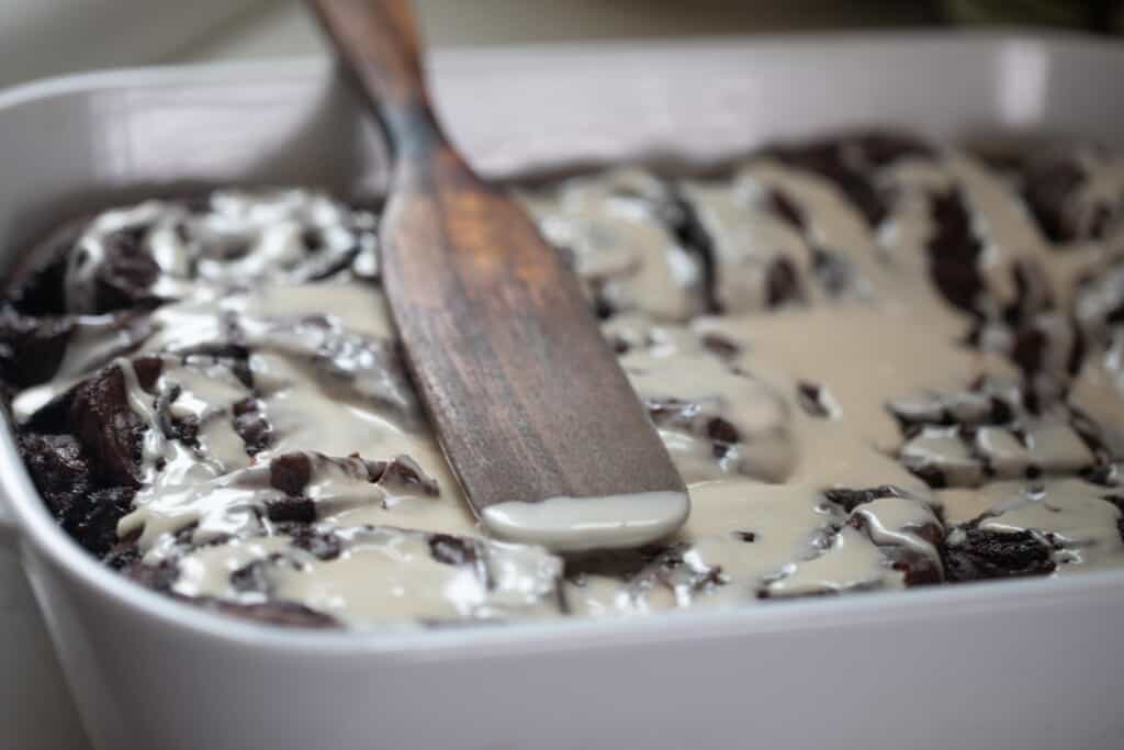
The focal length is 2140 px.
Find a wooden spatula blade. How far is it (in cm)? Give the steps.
Position in the image: (520, 372)
Endpoints: (409, 183), (618, 545)
Apparent size = √((618 - 409)² + (545 - 183)²) = 418 px
True size ≈ 10.0 cm
Depth = focal length × true size / apparent size = 2140 × 10.0 / 418 = 51.2 cm
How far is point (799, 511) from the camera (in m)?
0.484
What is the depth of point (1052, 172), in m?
0.649
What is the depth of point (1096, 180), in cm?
64.2
